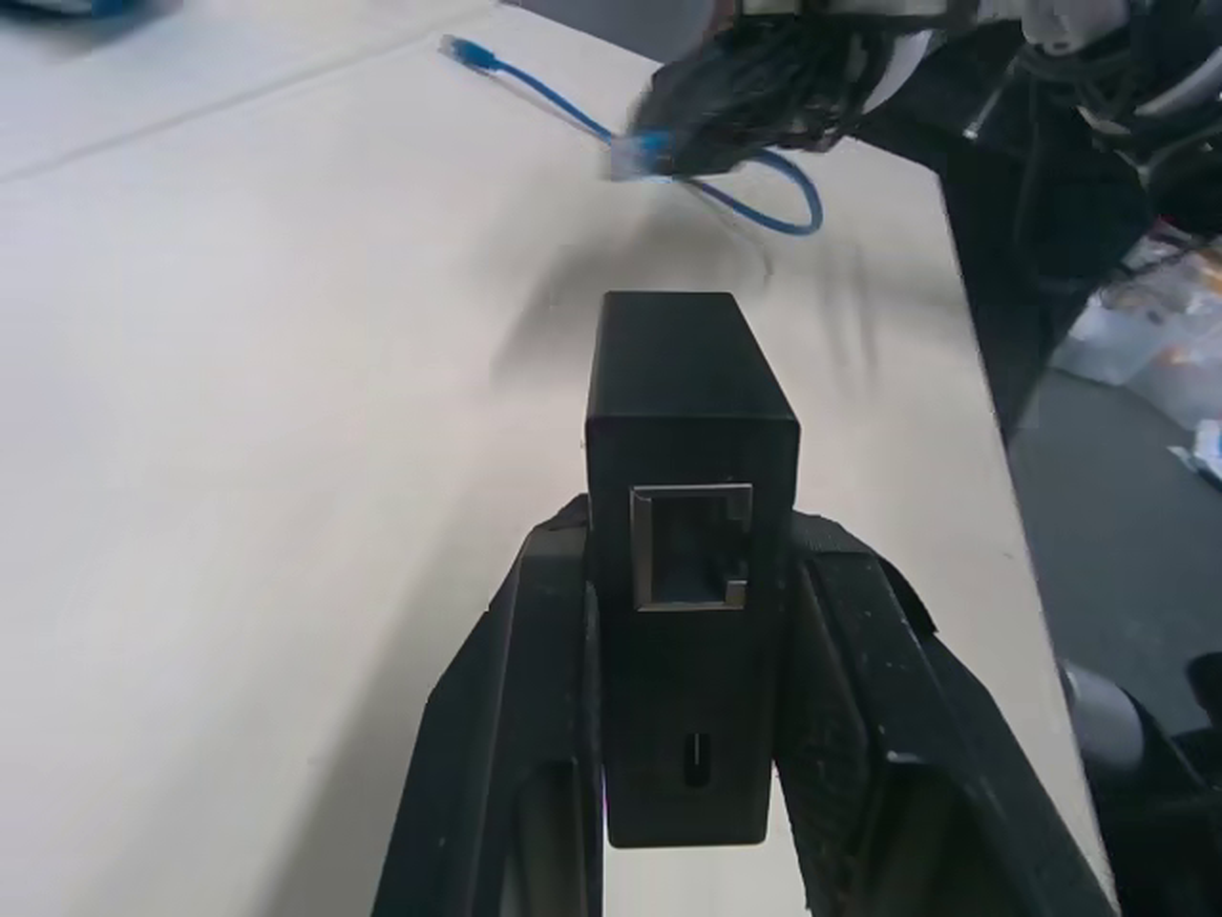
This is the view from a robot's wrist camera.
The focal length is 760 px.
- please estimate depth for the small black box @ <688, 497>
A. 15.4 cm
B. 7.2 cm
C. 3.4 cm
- B
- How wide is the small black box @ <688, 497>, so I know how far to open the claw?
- 1.9 cm
